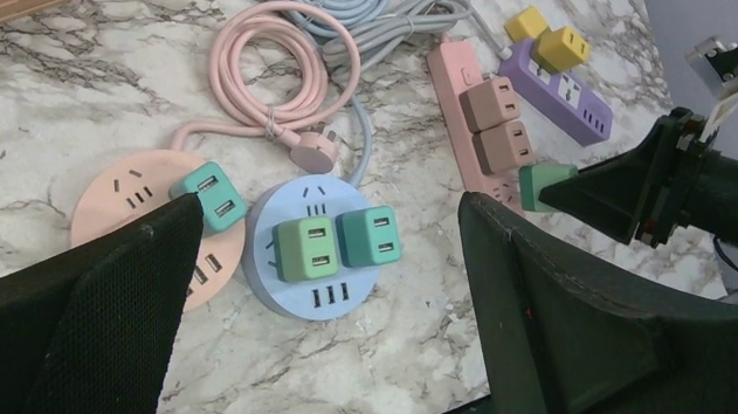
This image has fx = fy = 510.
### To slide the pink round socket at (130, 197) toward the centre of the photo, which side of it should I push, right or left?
Left

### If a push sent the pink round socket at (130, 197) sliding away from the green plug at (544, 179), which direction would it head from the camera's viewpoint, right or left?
Left

